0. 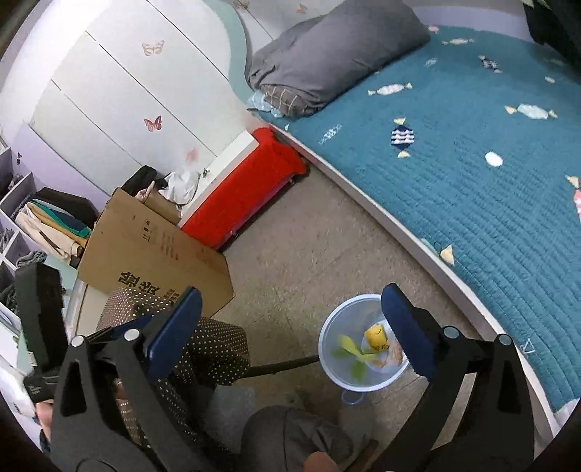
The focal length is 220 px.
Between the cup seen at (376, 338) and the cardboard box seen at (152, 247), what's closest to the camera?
the cup
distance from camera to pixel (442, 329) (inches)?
about 2.6 inches
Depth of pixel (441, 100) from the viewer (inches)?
about 18.2 inches
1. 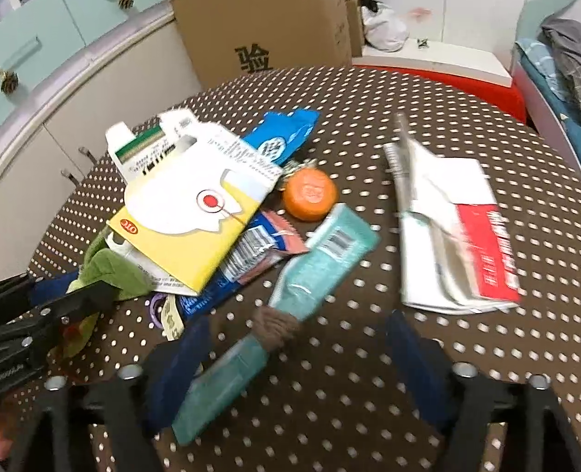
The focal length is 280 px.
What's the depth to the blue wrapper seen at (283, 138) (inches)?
about 7.0 inches
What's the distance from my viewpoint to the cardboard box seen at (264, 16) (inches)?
about 22.6 inches
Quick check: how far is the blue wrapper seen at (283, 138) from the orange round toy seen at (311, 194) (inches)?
about 1.9 inches
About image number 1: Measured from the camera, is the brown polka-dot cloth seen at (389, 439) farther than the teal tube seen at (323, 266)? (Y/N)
N
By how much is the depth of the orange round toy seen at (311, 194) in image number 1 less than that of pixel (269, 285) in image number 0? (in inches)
36.2 inches
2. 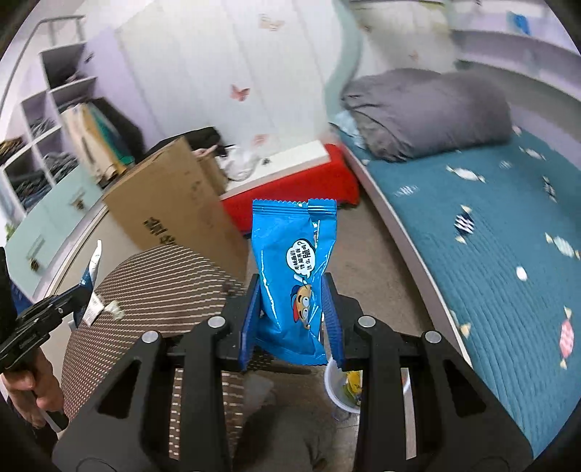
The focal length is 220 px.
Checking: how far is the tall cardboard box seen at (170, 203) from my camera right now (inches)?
about 34.8 inches
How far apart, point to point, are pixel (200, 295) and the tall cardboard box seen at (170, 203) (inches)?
about 28.9 inches
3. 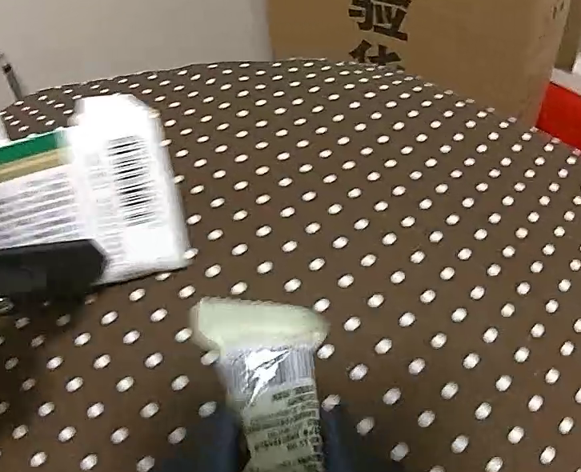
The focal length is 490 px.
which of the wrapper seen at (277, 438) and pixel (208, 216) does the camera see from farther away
pixel (208, 216)
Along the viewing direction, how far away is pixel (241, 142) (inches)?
about 8.1 inches
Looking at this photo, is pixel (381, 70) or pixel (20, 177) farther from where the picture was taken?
pixel (381, 70)
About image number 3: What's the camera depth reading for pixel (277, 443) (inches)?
about 4.3 inches
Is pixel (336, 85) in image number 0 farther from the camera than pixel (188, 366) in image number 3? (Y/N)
Y
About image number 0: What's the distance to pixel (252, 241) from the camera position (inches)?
about 52.5 inches
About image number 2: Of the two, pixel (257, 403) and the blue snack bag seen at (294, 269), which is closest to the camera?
the blue snack bag seen at (294, 269)
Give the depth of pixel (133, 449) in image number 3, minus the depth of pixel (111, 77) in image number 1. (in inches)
-15.8 inches
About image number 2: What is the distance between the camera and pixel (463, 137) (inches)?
about 28.6 inches
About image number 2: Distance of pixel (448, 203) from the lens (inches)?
about 23.9 inches
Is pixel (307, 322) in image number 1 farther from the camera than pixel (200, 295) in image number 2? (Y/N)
N
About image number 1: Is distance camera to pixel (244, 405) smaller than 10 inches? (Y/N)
Y
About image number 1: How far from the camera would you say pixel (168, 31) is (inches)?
about 24.7 inches
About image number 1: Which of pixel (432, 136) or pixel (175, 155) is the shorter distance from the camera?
pixel (175, 155)
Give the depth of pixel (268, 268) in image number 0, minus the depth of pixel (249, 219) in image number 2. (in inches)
-8.9 inches
